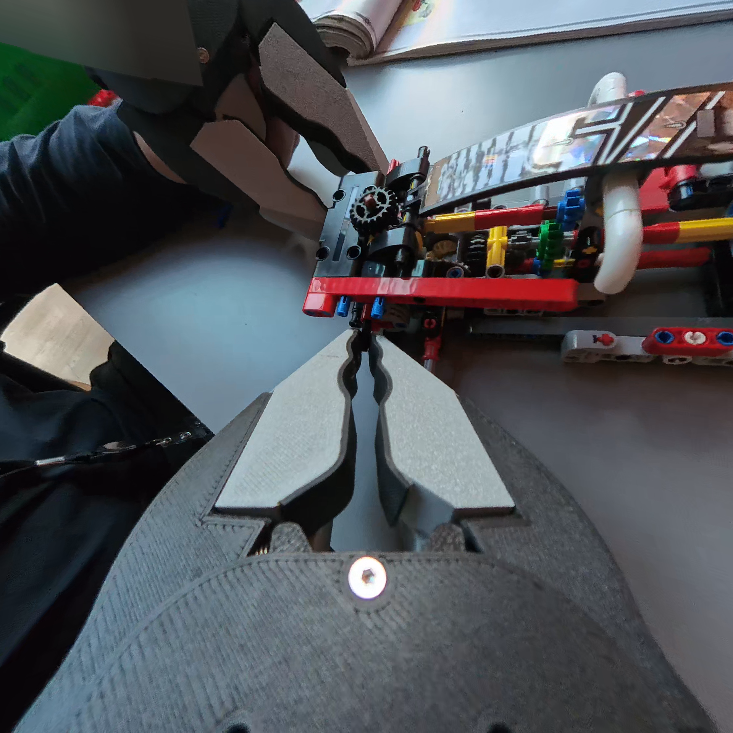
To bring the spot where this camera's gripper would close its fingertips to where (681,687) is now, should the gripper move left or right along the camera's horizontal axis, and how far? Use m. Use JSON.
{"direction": "right", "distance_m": 0.044}

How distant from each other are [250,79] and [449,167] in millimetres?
131

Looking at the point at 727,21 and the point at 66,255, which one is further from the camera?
the point at 66,255

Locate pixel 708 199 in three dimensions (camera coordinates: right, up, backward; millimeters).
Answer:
(116, 57, -104)

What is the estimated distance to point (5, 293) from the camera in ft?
0.956

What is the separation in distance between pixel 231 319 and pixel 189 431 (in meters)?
0.169

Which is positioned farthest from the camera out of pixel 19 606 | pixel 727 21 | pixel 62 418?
pixel 62 418

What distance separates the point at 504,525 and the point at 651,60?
25.8 cm

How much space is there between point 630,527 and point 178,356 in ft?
0.859

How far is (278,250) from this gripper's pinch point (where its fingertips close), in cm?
11.6

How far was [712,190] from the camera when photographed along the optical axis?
0.335ft

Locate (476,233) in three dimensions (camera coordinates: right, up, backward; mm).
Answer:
(51, 62, -142)

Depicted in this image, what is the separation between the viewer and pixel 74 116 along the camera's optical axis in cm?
22.0

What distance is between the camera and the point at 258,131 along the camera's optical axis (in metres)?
0.174

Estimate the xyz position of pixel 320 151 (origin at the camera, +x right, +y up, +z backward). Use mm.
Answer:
(-29, 135, -192)

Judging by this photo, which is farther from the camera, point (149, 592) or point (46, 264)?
point (46, 264)

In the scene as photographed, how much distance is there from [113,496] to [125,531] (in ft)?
0.103

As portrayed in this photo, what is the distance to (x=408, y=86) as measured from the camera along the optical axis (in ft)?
0.756

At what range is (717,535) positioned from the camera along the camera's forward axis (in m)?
0.101

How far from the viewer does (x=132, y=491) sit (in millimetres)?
273

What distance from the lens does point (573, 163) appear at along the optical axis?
0.292 ft

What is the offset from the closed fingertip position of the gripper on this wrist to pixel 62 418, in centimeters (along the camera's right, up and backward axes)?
(-27.3, -6.1, -12.3)

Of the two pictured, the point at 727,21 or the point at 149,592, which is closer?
the point at 149,592

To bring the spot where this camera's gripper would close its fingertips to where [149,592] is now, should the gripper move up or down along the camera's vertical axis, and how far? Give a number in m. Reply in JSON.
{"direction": "down", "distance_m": 0.052}

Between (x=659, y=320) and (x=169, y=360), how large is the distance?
0.276m

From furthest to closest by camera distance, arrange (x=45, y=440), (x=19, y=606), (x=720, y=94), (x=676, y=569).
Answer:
(x=45, y=440) > (x=19, y=606) > (x=676, y=569) > (x=720, y=94)

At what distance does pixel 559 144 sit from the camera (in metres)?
0.093
